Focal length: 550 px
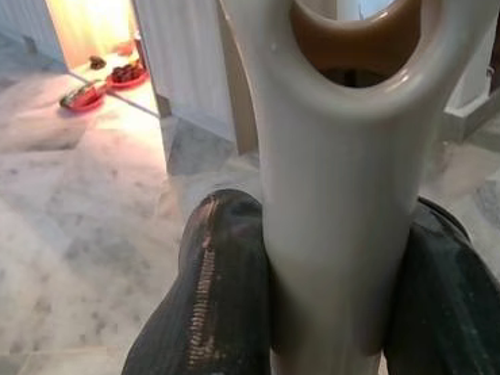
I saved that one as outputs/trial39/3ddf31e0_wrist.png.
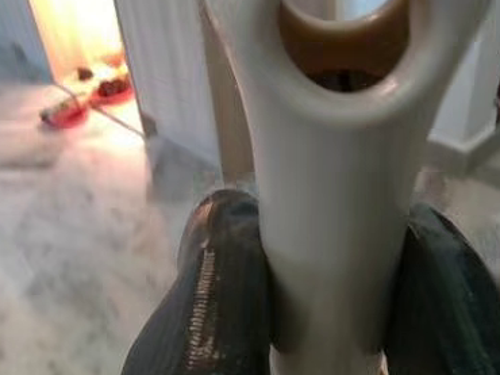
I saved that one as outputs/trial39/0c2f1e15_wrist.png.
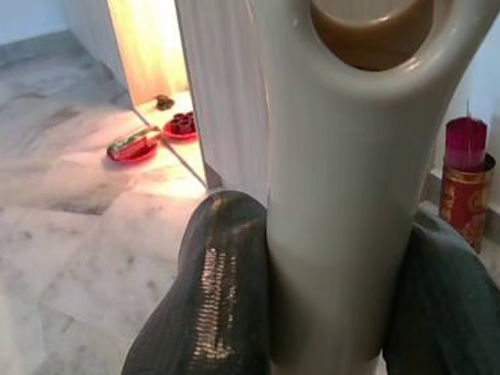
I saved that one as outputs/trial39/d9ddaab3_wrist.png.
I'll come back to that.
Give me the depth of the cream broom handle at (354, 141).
6.4 cm.
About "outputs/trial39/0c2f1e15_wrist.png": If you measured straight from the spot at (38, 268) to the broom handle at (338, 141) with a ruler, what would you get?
125.9 cm.
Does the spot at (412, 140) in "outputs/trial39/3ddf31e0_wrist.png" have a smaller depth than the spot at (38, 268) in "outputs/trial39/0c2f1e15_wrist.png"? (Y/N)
Y.
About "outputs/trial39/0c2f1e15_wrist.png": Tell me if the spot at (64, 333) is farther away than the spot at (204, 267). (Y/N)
Y.
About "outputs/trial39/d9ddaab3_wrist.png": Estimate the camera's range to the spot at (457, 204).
106.0 cm.
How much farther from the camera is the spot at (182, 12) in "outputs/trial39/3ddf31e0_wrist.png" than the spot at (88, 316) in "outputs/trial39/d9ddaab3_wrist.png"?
28.8 cm.
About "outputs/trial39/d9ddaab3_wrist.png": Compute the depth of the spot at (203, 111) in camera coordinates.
128.0 cm.
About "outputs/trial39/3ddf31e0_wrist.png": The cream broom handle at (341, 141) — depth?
6.1 cm.
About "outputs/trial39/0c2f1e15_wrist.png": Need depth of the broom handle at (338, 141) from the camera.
6.1 cm.
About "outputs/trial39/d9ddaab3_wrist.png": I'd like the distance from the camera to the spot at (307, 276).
7.6 cm.
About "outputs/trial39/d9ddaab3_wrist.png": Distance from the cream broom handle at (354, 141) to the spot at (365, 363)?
4.3 cm.
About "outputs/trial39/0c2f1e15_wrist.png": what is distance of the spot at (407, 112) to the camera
6.1 cm.
